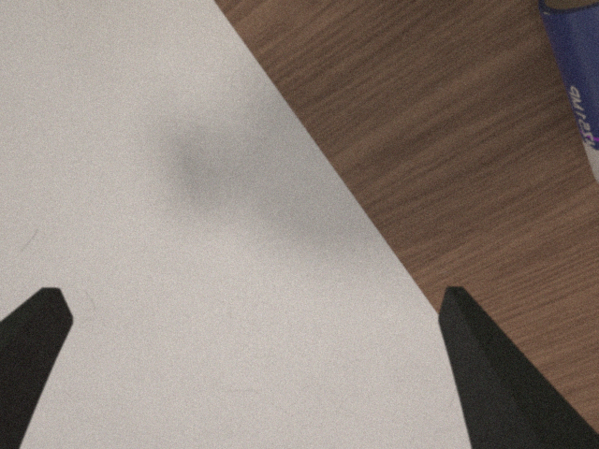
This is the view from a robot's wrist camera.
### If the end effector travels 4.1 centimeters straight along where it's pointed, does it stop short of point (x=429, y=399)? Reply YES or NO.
YES

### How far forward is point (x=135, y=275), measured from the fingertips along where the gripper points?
6.4 centimeters

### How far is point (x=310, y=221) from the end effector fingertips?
7.2 centimeters

